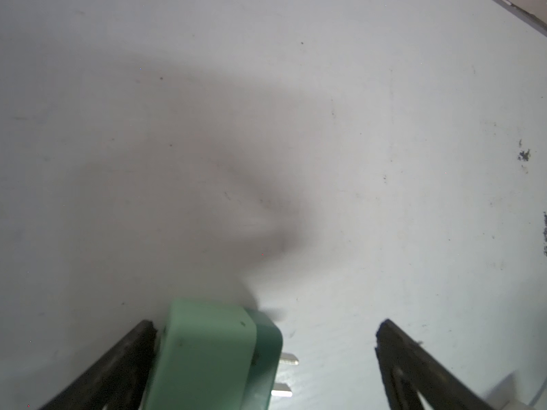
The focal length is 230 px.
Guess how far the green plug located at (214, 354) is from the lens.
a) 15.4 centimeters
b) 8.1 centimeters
b
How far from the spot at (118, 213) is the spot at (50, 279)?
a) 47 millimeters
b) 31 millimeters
b
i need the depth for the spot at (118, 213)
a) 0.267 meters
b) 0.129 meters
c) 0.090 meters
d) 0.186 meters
c
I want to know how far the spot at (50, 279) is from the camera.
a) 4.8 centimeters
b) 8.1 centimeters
b
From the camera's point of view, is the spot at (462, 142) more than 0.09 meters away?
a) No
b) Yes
b
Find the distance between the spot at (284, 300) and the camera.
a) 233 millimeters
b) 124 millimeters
b
